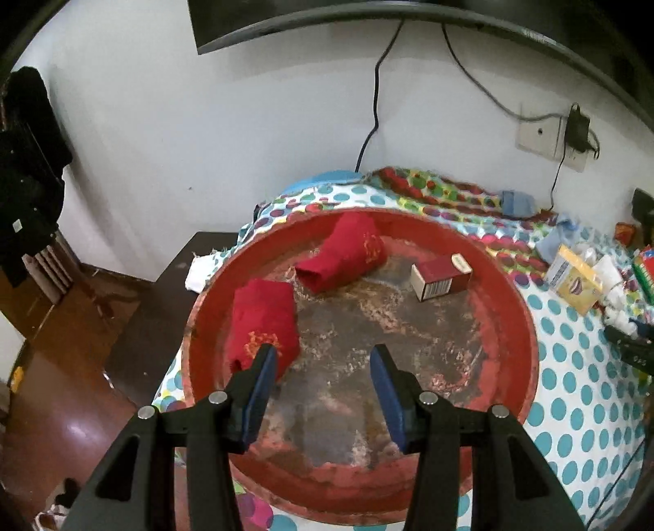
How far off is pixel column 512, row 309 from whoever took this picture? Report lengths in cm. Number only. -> 19.4
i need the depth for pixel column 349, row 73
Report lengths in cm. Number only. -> 30.1
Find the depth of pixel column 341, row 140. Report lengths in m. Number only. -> 0.398
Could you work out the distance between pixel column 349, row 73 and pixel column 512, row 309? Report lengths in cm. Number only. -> 40.7
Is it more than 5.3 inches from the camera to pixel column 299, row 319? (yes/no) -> Yes
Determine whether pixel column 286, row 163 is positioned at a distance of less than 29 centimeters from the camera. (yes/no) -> No
